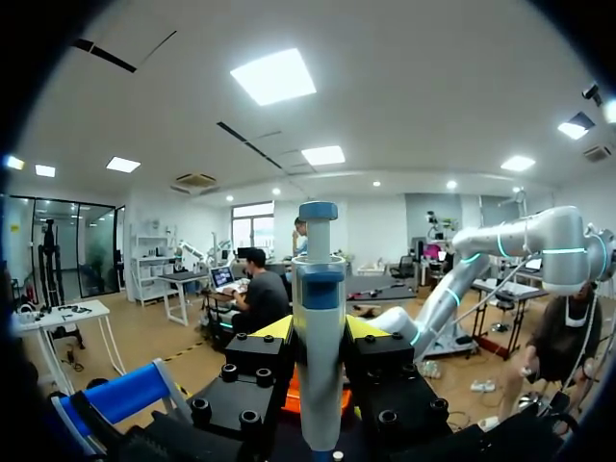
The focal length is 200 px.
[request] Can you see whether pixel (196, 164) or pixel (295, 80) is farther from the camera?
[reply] Pixel (196, 164) is the farther one.
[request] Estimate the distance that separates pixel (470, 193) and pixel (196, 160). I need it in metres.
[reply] The distance is about 6.65 m.
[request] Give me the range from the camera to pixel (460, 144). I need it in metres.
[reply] 2.27 m.
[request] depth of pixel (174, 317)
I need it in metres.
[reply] Roughly 2.54 m.
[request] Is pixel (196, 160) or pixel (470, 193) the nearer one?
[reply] Pixel (196, 160) is in front.
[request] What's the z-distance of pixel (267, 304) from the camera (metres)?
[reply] I'd say 1.75 m.
